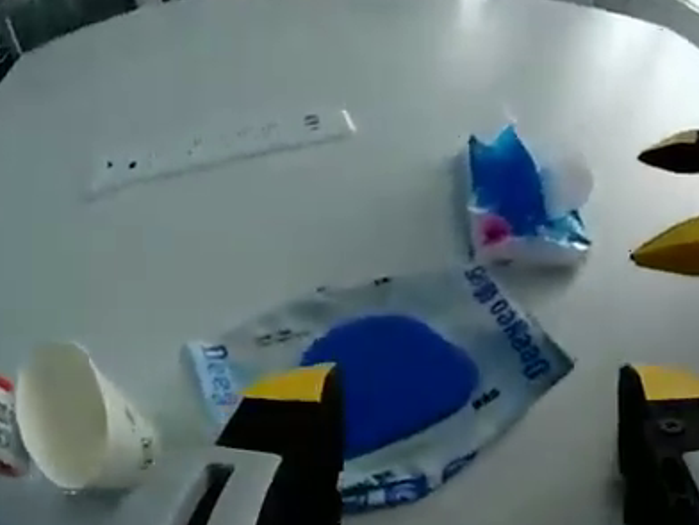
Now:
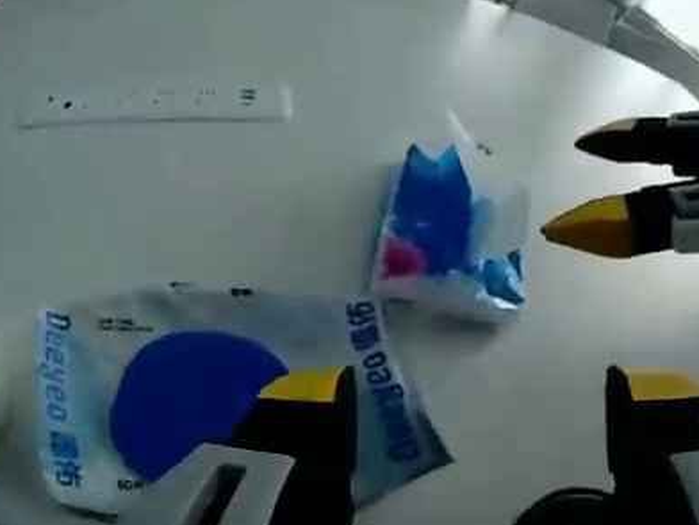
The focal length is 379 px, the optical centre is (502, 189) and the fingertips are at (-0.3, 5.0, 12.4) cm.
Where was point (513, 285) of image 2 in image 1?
[580, 232]
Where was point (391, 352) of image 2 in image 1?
[510, 298]
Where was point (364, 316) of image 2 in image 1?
[480, 277]
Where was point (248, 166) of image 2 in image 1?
[336, 181]
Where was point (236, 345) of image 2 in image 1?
[388, 324]
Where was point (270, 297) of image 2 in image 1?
[404, 279]
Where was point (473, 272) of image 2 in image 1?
[554, 225]
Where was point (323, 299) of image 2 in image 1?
[444, 271]
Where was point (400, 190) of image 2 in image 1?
[473, 174]
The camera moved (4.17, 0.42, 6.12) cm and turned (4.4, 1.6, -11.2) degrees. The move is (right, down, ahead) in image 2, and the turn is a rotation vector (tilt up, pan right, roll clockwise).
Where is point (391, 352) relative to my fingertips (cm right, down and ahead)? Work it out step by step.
Same point in image 1: (510, 298)
Lens distortion: too large to triangulate
Estimated depth ≈ 18.3 cm
Right of the camera ≈ -5.9 cm
Down from the camera ≈ 8.7 cm
Offset = (right, down, depth) - fingertips = (-5.9, 8.7, 18.3) - (-0.3, 5.0, 12.4) = (-5.6, 3.7, 5.9) cm
Between the fingers? no
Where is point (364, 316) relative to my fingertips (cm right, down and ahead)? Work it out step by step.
Same point in image 1: (480, 277)
Lens distortion: too large to triangulate
Estimated depth ≈ 19.3 cm
Right of the camera ≈ -7.7 cm
Down from the camera ≈ 7.1 cm
Offset = (right, down, depth) - fingertips = (-7.7, 7.1, 19.3) - (-0.3, 5.0, 12.4) = (-7.4, 2.1, 6.9) cm
Between the fingers? no
